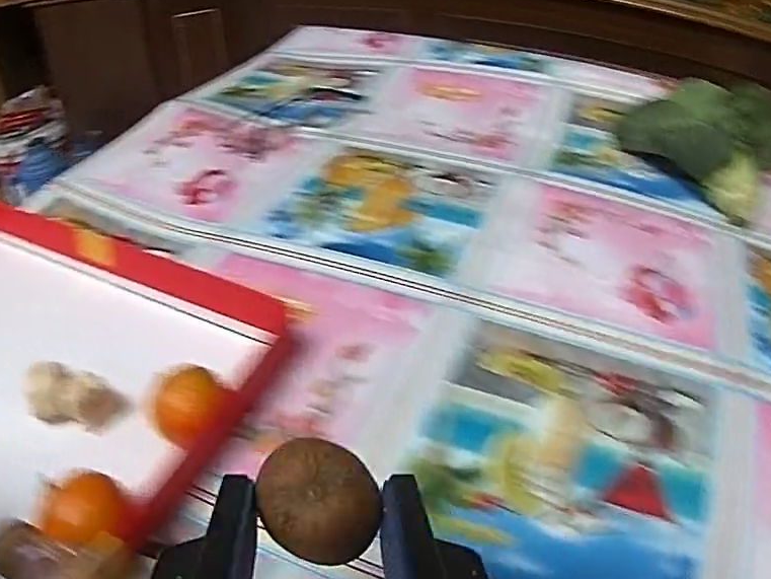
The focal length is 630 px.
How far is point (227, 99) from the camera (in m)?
0.506
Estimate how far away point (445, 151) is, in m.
0.424
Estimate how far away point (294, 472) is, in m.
0.117
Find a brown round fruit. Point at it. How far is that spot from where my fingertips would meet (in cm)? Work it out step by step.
Where the fingertips would meet: at (317, 511), depth ≈ 12.9 cm
Brown round fruit: at (317, 492), depth ≈ 11.4 cm
Forward = object depth - fingertip depth = 11.4 - 12.9 = -1.5 cm
Right of the fingertips ≈ 0.0 cm
Down from the fingertips ≈ -0.8 cm
Straight-line distance = √(forward² + right² + down²) = √((-1.5)² + 0.0² + (-0.8)²) = 1.7 cm
